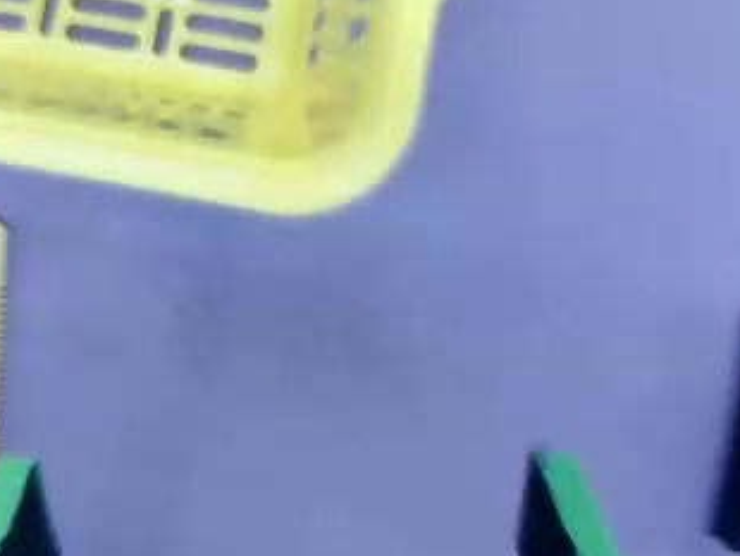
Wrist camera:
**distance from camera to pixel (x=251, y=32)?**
That's 36.8 cm.

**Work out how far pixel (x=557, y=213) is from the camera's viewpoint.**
I'd say 39.5 cm.

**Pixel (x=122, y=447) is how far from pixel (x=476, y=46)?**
About 24.6 cm apart.

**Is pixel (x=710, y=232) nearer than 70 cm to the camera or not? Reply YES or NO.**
YES

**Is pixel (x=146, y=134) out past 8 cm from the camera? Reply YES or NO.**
YES

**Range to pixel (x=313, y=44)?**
Pixel (x=313, y=44) sits about 36.0 cm away.

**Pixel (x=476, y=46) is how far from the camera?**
Approximately 38.2 cm.

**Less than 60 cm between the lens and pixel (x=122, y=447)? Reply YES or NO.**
YES

